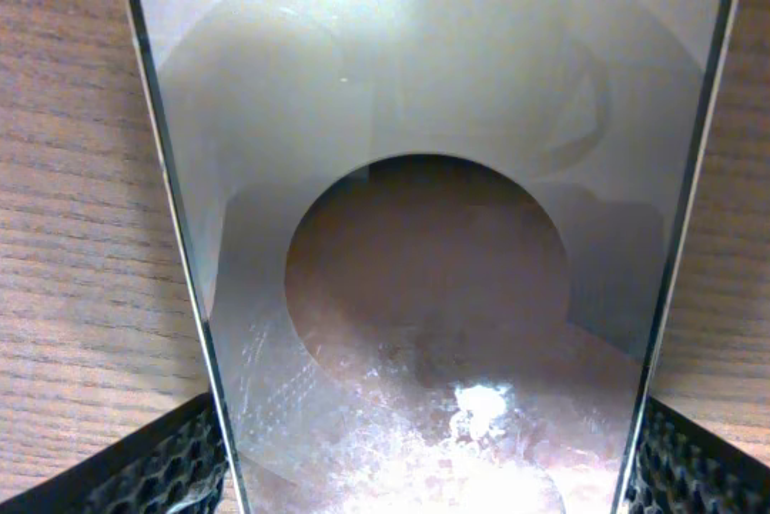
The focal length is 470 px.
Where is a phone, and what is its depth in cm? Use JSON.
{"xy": [431, 152], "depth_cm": 7.2}
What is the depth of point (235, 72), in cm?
6.8
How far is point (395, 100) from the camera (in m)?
0.07
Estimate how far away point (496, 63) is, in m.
0.07
